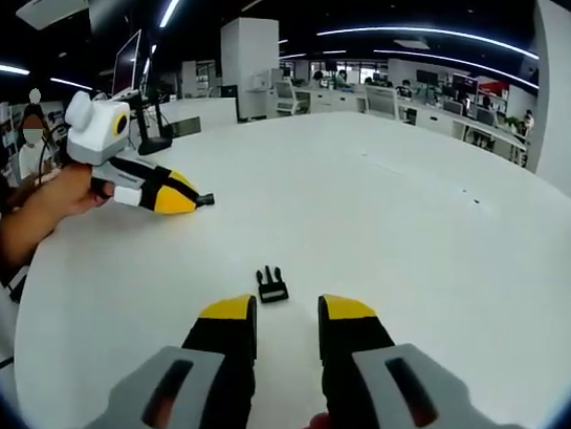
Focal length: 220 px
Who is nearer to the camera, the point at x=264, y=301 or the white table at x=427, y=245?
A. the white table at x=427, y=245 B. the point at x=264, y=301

B

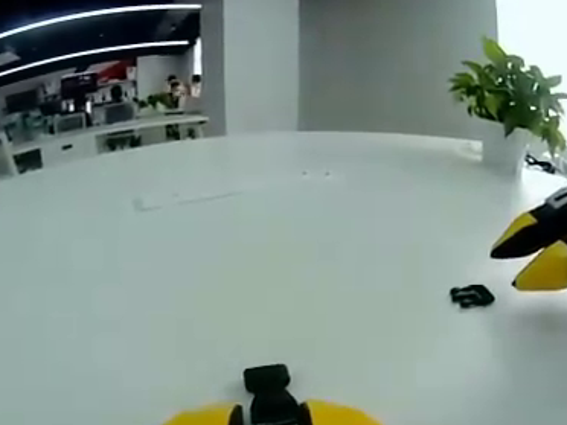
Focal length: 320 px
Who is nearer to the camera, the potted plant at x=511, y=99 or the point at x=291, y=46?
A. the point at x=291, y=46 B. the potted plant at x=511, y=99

B

